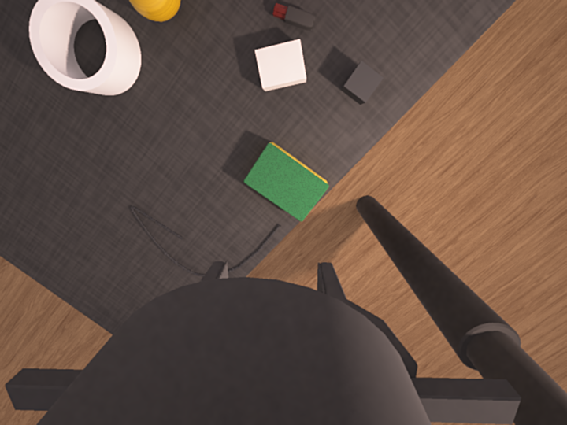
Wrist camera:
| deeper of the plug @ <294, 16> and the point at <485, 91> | point at <485, 91> |
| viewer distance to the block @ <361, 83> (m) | 0.315 |
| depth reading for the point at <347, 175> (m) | 1.182 |
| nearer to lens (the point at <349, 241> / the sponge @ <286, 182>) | sponge @ <286, 182> |
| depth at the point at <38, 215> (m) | 0.423 |
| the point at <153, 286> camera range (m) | 0.447 |
